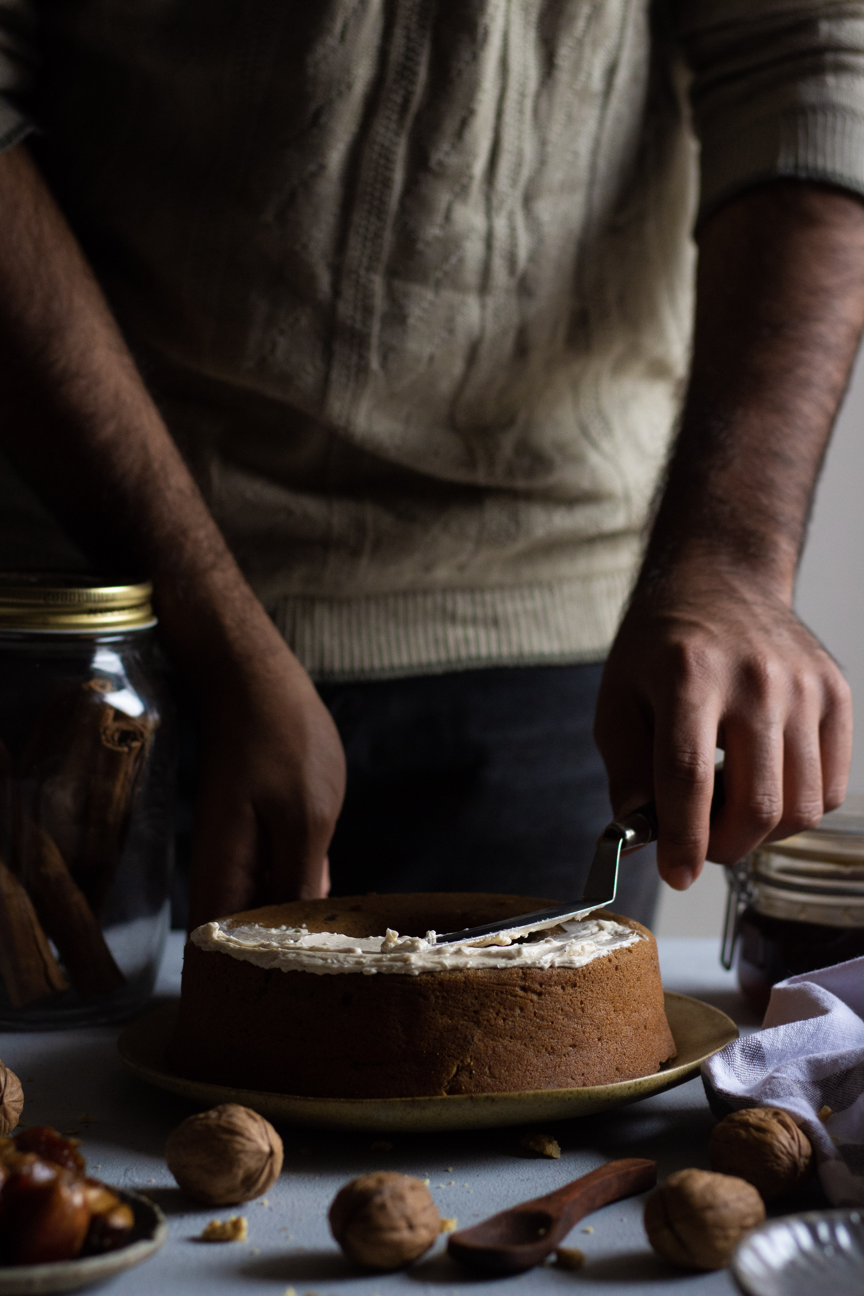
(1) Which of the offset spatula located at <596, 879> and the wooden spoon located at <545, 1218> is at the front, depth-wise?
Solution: The wooden spoon.
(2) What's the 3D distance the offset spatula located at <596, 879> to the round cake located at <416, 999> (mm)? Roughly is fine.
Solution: 119 mm.
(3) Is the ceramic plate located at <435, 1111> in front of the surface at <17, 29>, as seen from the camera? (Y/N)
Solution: Y.
